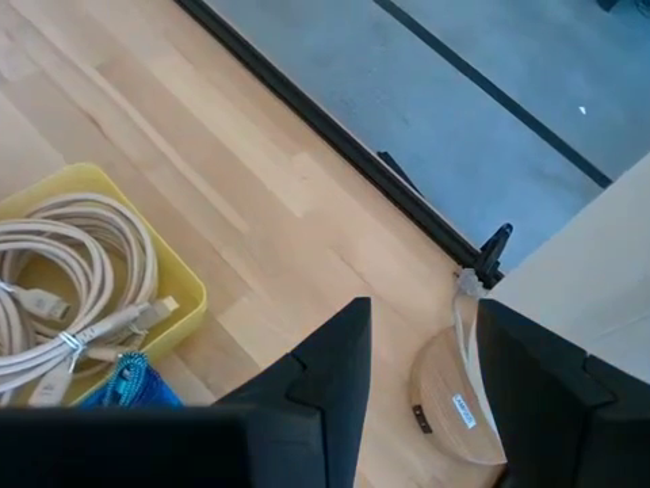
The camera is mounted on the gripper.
### Is the gripper to the left of the yellow tray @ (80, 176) in the image? (Y/N)
N

### How far does the TCP still need to travel forward to reach the level of the yellow tray?
around 31.0 cm

